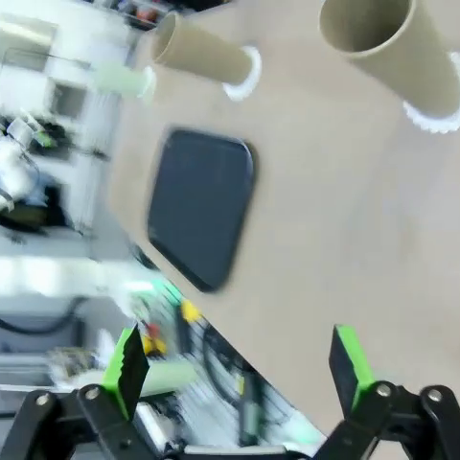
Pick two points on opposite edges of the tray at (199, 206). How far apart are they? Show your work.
True size ≈ 26.4 cm
Opposite edges: (183, 274), (216, 135)
Apparent size = √((216 - 183)² + (274 - 135)²) = 143 px
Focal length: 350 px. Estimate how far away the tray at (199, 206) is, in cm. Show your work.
Depth = focal length · true size / apparent size = 350 · 26.4 / 143 = 64.6 cm
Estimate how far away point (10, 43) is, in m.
2.864
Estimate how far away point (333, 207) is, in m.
0.410
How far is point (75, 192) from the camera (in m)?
3.954
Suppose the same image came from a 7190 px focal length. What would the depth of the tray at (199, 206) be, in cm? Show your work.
Depth = focal length · true size / apparent size = 7190 · 26.4 / 143 = 1327.4 cm
